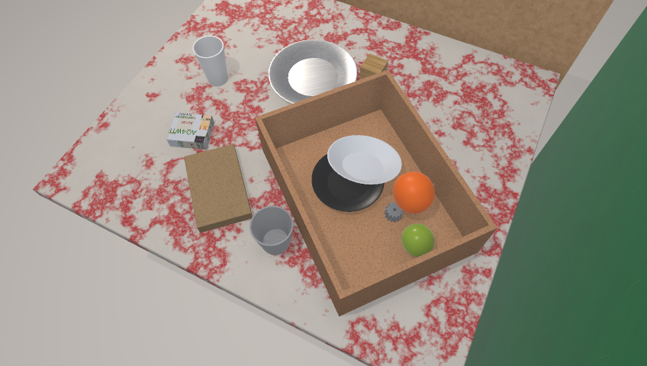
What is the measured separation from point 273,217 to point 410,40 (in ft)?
2.008

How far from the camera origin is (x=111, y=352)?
5.116 ft

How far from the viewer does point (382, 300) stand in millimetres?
857

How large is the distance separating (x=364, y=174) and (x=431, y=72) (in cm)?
37.0

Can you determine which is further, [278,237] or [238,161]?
[238,161]

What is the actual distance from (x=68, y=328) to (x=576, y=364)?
1610 mm

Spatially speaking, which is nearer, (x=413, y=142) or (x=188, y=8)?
(x=413, y=142)

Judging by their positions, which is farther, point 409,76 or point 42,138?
point 42,138

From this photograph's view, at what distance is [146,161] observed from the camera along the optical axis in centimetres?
101.3

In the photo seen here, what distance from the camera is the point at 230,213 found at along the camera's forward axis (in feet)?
3.015

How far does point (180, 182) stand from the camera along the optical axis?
0.985m

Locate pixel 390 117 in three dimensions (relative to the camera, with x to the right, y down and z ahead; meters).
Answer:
(0.150, -0.147, 1.036)

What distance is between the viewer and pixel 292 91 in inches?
43.12

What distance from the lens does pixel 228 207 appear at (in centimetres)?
92.6

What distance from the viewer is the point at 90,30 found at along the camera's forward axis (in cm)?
231.4

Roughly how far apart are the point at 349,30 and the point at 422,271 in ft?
2.224

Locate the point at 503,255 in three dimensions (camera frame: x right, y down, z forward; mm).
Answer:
(500, 201, 1282)
